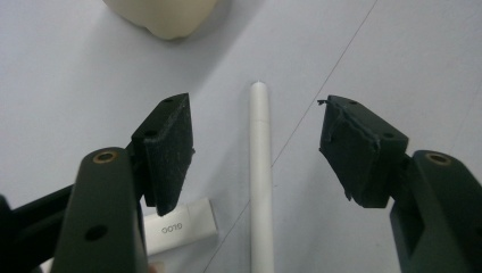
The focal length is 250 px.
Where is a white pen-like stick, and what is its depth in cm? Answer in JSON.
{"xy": [259, 135], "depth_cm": 15.2}
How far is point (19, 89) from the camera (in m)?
0.170
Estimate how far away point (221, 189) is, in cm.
15.3
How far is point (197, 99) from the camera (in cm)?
16.8
